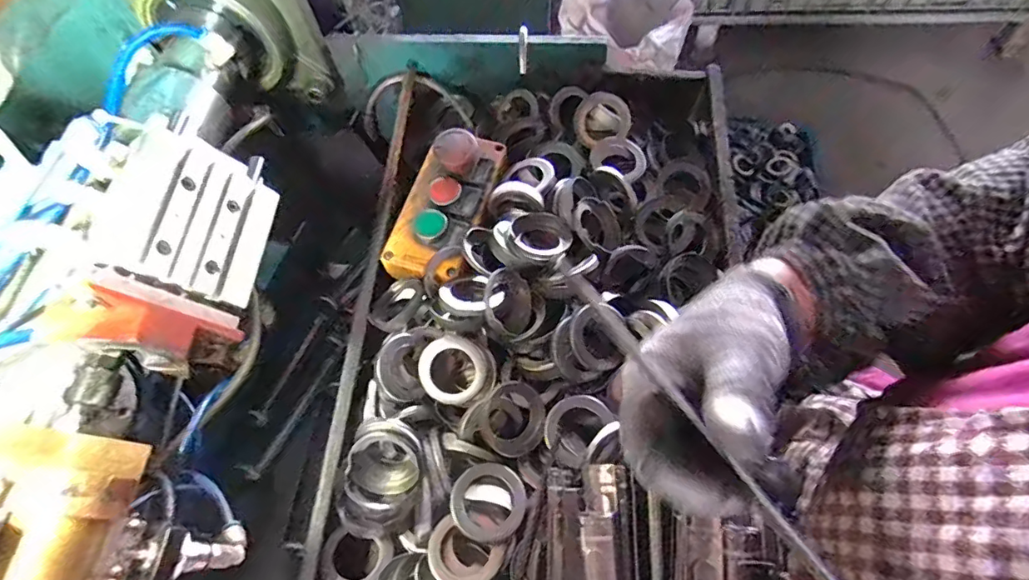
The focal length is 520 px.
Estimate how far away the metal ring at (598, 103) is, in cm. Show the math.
Edge pixels: (573, 119), (631, 119)
Actual size ≈ 5.8 cm
Apparent size = 631 - 573 = 58 px
Depth = focal length · actual size / apparent size = 520 · 5.8 / 58 = 52.0 cm
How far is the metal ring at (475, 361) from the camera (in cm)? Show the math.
Edge pixels: (417, 369), (492, 369)
Actual size ≈ 5.9 cm
Apparent size = 492 - 417 = 75 px
Depth = focal length · actual size / apparent size = 520 · 5.9 / 75 = 40.9 cm
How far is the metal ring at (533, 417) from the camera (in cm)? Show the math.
Edge pixels: (512, 381), (512, 458)
Actual size ≈ 5.9 cm
Apparent size = 458 - 381 = 77 px
Depth = focal length · actual size / apparent size = 520 · 5.9 / 77 = 39.8 cm
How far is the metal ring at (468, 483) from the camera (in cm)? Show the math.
Edge pixels: (488, 462), (488, 544)
Actual size ≈ 5.8 cm
Apparent size = 544 - 462 = 82 px
Depth = focal length · actual size / apparent size = 520 · 5.8 / 82 = 36.8 cm
